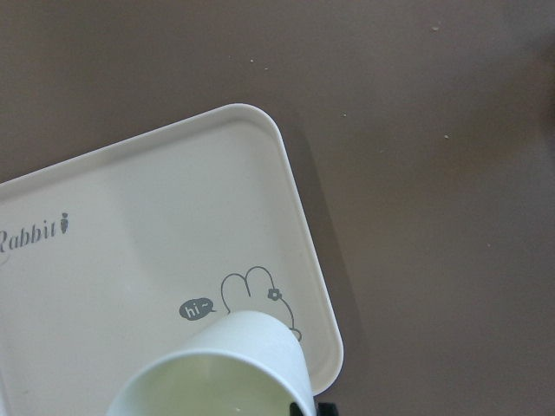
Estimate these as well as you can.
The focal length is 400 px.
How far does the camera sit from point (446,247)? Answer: About 284 millimeters
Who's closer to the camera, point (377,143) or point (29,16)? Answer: Point (377,143)
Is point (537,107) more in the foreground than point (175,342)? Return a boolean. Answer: True
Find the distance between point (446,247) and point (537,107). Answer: About 113 millimeters
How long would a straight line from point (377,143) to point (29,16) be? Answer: About 310 millimeters
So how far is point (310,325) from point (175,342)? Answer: About 108 millimeters
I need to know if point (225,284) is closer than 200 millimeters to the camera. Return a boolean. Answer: False
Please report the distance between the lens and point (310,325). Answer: About 298 millimeters
